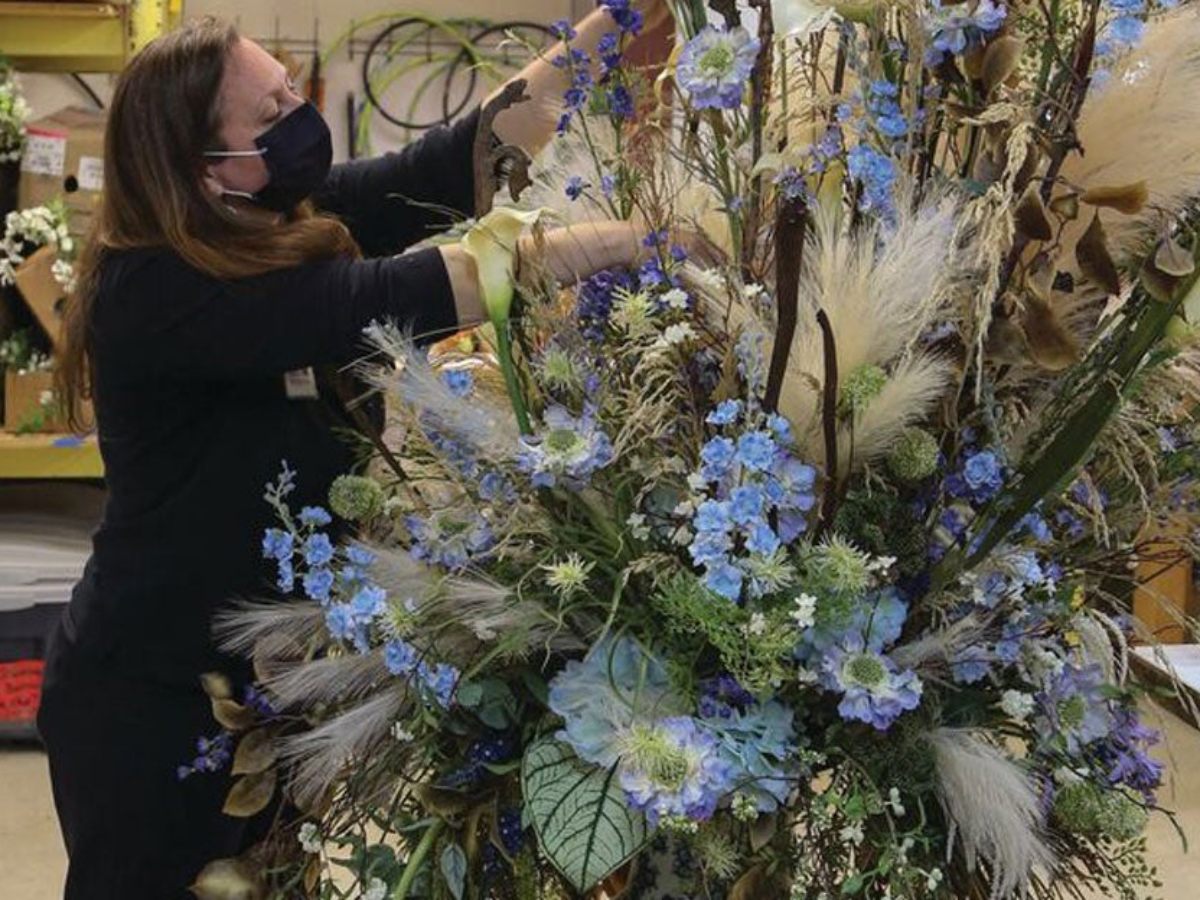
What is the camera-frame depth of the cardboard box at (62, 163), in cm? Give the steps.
Edges: (81, 107), (74, 233)
True span across the line of sight ≈ 29.0 cm
Apparent span = √((81 − 74)² + (233 − 107)²) = 126 px
Focal length ≈ 1560 px
Depth = focal length × true span / apparent span = 1560 × 29.0 / 126 = 359.0 cm
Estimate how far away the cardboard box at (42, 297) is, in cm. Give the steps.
Edges: (31, 254), (56, 346)
True span across the line of sight ≈ 21.2 cm
Apparent span = √((56 − 31)² + (346 − 254)²) = 95 px
Depth = focal length × true span / apparent span = 1560 × 21.2 / 95 = 348.1 cm
